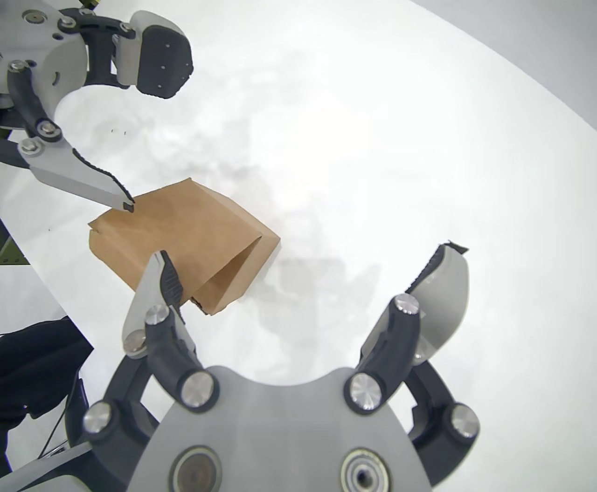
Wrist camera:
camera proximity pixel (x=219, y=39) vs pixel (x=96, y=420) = pixel (x=96, y=420)
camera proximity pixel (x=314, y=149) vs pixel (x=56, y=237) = pixel (x=314, y=149)
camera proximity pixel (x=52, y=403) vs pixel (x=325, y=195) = pixel (x=325, y=195)
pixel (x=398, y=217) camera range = 23.7 cm
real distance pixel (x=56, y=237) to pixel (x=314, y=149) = 38.3 cm
